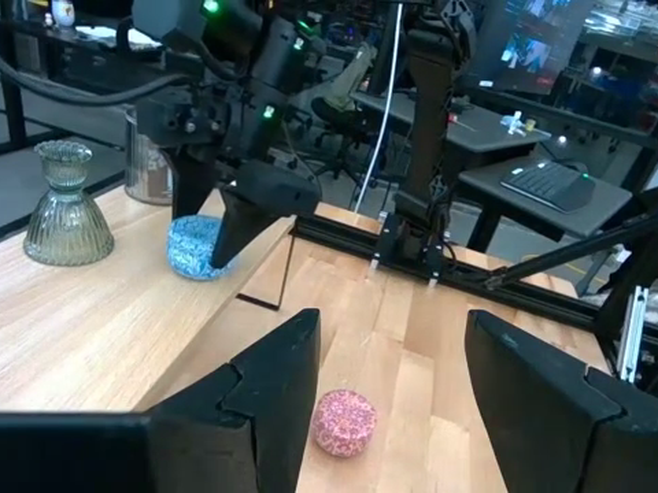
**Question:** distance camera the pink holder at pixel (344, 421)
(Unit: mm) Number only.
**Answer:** 436

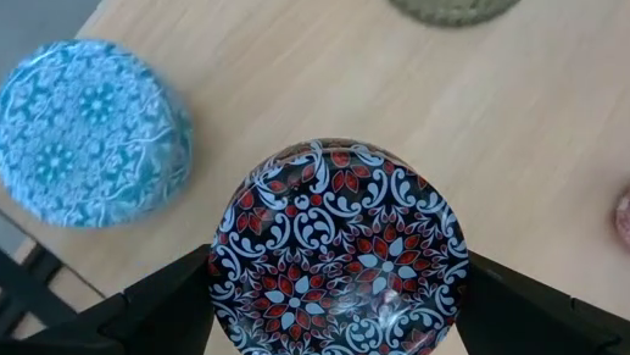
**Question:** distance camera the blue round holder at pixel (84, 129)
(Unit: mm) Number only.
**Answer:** 118

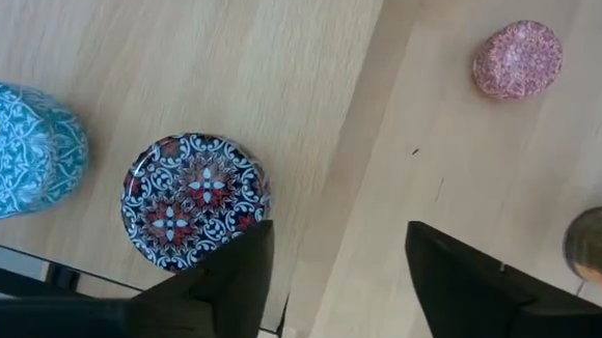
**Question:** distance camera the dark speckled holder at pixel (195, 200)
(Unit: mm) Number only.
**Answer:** 139

